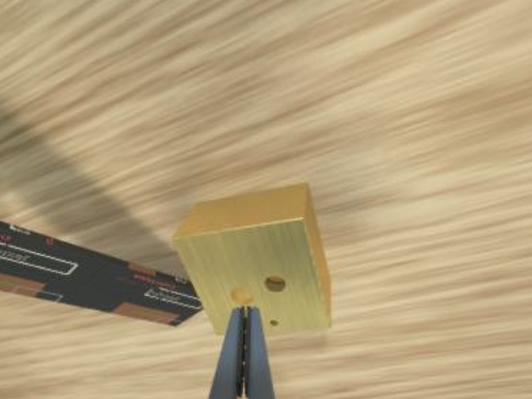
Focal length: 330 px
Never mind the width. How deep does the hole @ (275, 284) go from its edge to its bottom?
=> 0.7 centimetres
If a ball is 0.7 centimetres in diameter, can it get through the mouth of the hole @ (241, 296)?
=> Yes
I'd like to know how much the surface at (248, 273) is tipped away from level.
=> 0 degrees
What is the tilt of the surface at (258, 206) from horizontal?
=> 90 degrees
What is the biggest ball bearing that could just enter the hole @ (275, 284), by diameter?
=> 1.0 centimetres
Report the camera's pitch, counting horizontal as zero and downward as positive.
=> 61 degrees
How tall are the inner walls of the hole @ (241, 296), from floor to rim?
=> 0.4 centimetres
